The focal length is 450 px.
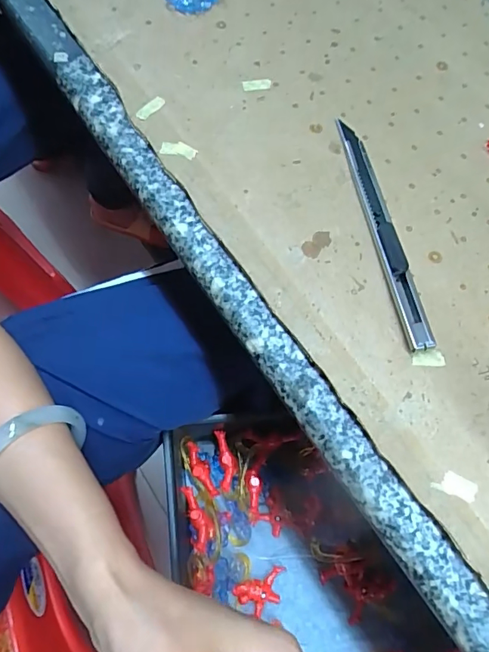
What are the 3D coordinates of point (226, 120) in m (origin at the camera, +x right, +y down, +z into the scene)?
(-0.010, -0.119, 0.262)

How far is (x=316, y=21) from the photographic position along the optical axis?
0.299 m

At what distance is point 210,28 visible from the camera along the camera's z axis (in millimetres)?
291

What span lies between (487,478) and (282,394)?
3.64 inches

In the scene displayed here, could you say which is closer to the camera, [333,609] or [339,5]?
[339,5]

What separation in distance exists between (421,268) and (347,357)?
6.2 cm

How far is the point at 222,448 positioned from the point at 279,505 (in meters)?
0.072

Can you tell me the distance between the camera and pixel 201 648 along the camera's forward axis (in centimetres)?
18.1

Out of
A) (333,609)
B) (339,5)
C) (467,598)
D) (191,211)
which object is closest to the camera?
(467,598)

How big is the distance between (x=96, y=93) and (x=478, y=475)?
29.2cm

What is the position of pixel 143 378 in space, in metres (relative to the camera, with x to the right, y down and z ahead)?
(-0.069, 0.036, 0.311)

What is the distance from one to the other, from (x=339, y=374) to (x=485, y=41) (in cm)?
25.7

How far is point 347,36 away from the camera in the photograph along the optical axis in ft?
0.955

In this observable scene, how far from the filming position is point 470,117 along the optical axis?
10.59 inches

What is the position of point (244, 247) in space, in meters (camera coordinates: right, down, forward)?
(0.000, -0.040, 0.228)

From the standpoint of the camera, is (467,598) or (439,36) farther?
(439,36)

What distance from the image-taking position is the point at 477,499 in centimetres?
18.7

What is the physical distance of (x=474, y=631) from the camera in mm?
178

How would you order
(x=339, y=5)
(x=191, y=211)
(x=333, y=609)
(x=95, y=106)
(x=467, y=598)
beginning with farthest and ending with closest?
(x=333, y=609), (x=339, y=5), (x=95, y=106), (x=191, y=211), (x=467, y=598)

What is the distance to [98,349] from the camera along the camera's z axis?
323 mm

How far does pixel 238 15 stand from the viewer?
29.6 cm

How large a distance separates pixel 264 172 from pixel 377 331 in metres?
0.105

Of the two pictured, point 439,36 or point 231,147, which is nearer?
point 231,147
